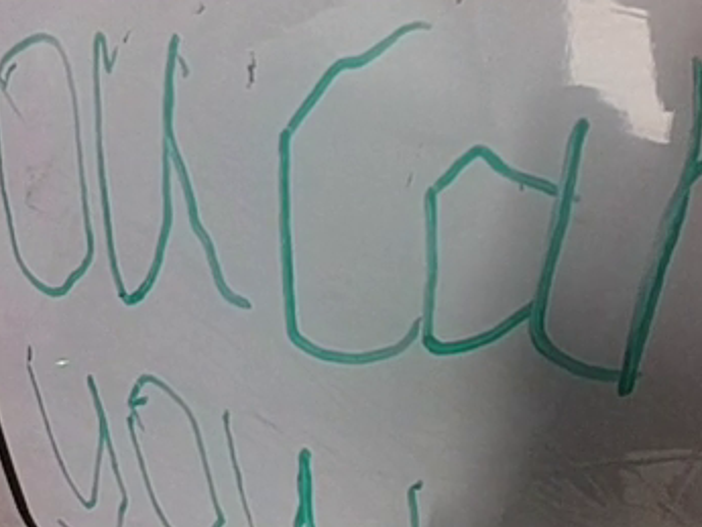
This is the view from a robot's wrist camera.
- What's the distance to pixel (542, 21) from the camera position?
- That's 8.5 centimetres.
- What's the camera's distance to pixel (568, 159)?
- Maybe 9.0 centimetres.
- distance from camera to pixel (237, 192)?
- Maybe 11.9 centimetres.
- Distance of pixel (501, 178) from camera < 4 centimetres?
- no
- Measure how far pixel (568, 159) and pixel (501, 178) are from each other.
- The distance is about 1.0 centimetres.
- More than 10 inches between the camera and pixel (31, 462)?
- no
